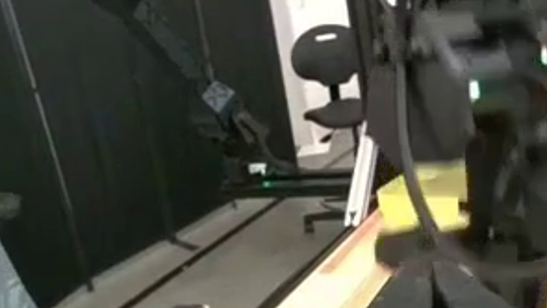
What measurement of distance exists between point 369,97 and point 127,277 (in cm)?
269.4

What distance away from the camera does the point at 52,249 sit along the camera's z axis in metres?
2.55

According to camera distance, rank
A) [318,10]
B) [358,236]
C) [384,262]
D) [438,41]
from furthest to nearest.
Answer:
[318,10] → [358,236] → [384,262] → [438,41]

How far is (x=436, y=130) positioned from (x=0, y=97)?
7.821 feet

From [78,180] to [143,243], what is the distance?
0.44 meters

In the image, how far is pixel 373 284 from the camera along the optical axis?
55.9cm

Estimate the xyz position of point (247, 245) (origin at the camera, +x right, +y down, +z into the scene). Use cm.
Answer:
(-10.9, 43.0, 285.9)

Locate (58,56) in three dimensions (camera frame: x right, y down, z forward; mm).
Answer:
(-835, -381, 2624)

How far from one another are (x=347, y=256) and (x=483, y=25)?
0.38m

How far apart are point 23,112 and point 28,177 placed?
0.806ft

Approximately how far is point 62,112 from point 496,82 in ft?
8.21

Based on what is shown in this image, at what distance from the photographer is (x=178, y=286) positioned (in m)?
2.57

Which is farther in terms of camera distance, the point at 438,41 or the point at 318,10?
the point at 318,10

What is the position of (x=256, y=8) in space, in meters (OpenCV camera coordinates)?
(-0.075, -0.833, 3.615)

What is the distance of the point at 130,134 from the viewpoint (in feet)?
9.46

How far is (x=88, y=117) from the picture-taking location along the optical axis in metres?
2.71

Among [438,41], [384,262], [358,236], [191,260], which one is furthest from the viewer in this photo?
[191,260]

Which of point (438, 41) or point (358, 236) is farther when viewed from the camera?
point (358, 236)

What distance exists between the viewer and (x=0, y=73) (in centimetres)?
243.0

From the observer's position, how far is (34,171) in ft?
8.23

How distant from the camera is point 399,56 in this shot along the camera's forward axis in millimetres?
295

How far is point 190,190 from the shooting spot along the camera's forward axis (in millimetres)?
3155
